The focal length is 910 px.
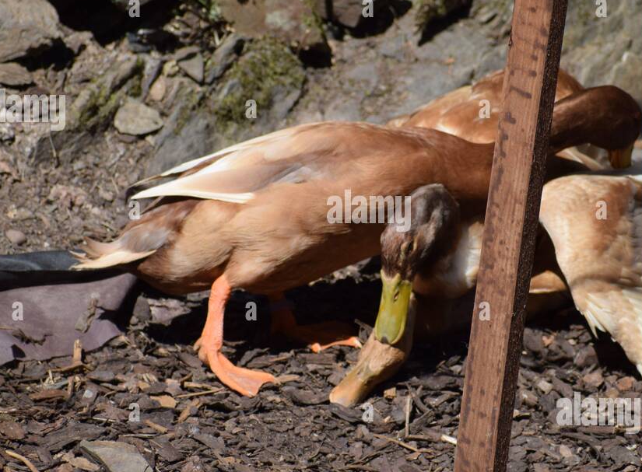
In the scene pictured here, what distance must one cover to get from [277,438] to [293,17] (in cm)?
325

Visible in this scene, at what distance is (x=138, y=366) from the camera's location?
444 centimetres

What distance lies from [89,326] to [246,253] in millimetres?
920

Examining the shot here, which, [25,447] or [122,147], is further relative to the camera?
[122,147]

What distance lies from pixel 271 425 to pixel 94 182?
7.92ft

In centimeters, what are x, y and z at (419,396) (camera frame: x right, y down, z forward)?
(46, 75, 420)

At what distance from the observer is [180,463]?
374 centimetres

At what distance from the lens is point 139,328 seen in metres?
4.77

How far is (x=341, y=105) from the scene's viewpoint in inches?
241

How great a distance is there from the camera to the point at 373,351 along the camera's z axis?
165 inches

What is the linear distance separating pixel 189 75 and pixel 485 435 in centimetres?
392

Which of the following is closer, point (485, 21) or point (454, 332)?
point (454, 332)

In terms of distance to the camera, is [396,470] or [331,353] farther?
[331,353]

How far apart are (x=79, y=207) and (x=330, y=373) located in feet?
6.84

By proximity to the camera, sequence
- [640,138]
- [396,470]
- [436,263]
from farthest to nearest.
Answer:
[640,138] > [436,263] > [396,470]

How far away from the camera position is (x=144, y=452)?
149 inches

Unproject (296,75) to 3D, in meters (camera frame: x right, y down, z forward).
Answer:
(-0.16, -1.08, 6.09)

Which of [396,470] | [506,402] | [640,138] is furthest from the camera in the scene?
[640,138]

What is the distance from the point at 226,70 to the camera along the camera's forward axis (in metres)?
5.98

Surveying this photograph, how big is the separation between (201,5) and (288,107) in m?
0.92

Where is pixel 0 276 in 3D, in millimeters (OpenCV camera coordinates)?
(-1629, 207, 4712)

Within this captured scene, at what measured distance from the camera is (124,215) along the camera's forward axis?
559 centimetres

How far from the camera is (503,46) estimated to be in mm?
6341
